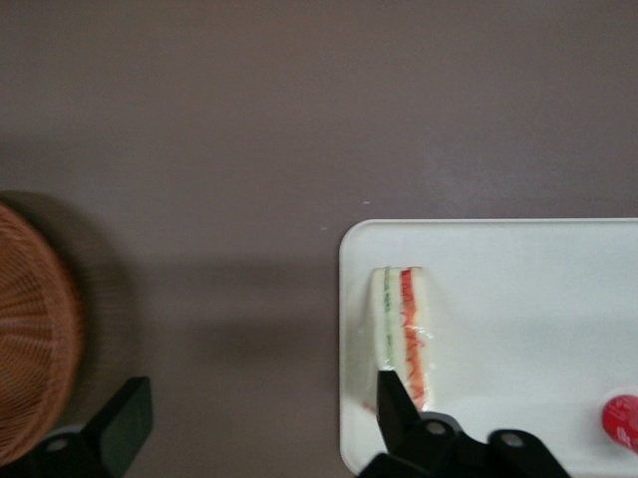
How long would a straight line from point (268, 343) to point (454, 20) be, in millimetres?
Around 383 mm, point to point.
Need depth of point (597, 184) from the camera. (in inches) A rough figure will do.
It's 15 in away.
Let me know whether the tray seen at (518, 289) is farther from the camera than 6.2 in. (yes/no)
yes
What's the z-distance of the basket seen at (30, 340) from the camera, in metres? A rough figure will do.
The depth is 0.41 m.
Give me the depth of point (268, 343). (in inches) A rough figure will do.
The camera is 16 in from point (268, 343).
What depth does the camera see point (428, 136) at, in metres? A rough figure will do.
The depth is 0.39 m.
